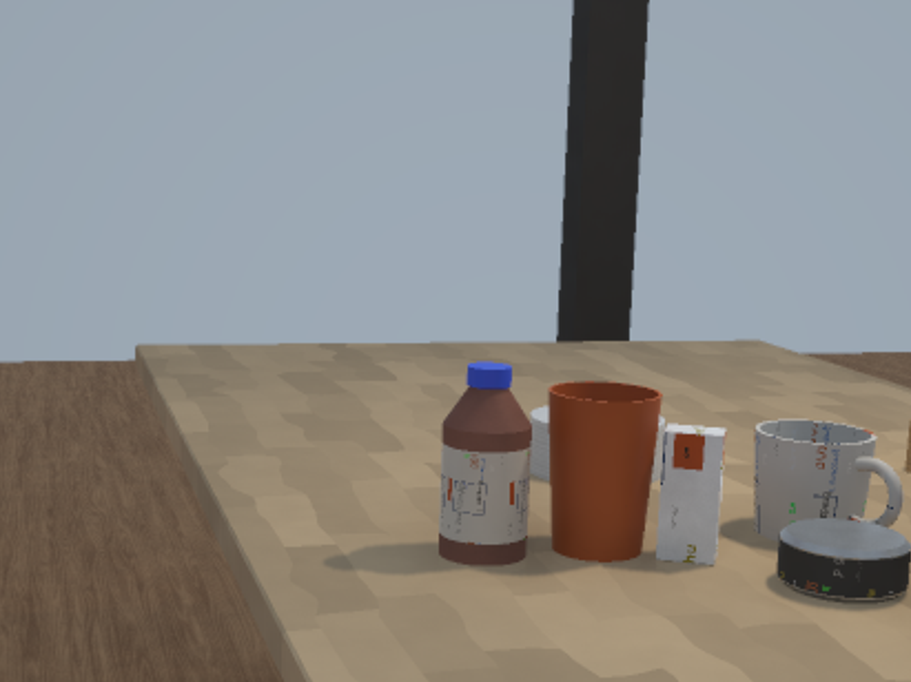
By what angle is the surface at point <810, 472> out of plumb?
3 degrees.
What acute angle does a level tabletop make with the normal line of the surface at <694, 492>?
0 degrees.
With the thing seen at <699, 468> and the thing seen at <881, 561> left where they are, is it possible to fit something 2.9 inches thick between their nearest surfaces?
No.
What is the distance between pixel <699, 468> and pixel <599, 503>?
2.8 inches.
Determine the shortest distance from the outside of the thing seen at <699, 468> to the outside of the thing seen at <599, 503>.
0.2 inches.
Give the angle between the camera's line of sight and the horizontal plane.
8 degrees.
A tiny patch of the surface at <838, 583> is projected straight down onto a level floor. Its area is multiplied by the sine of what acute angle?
0 degrees.
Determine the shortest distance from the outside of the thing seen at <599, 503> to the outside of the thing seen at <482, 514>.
0.6 inches.
